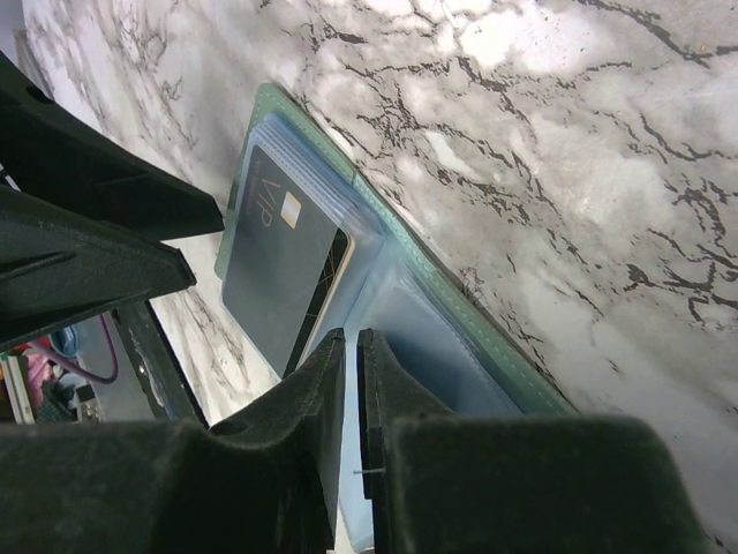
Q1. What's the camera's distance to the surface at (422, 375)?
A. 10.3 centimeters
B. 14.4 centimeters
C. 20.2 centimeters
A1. B

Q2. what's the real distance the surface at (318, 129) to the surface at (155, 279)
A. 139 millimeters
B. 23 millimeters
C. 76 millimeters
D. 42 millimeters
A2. C

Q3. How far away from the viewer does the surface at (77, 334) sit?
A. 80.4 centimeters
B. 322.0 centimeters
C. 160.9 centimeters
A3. A

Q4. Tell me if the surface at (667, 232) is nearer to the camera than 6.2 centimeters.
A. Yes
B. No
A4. B

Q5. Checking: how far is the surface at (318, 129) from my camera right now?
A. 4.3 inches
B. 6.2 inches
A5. B

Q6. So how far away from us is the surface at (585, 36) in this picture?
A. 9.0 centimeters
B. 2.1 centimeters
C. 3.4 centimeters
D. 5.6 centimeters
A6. A

